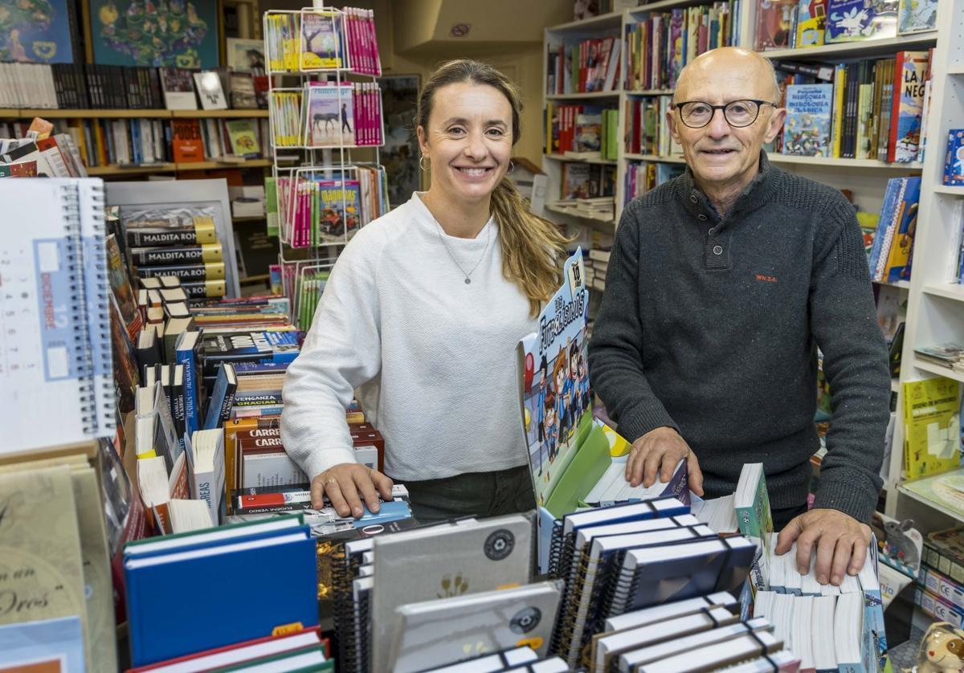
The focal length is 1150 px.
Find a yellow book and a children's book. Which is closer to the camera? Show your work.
Yellow book: pixel (931, 426), depth: about 269.1 cm
Children's book: pixel (567, 405), depth: about 147.1 cm
Comparison: 147.1 < 269.1
Closer to the camera: children's book
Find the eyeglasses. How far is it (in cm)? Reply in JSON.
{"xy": [729, 112], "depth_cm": 171.9}
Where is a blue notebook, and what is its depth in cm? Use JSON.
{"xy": [218, 594], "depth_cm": 115.5}
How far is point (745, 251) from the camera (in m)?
1.760
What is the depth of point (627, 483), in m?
1.535
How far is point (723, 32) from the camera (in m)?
3.262
